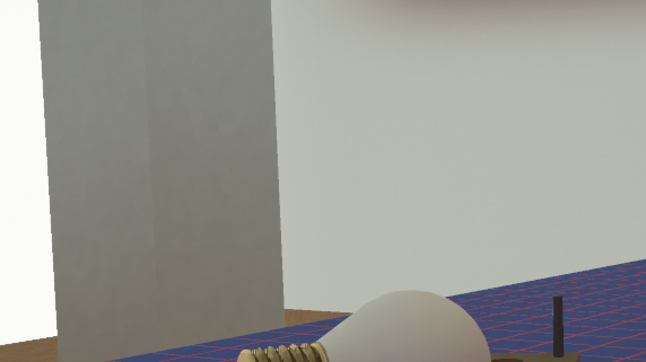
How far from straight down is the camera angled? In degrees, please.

About 89 degrees.

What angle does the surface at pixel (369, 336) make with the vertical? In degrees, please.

About 40 degrees.

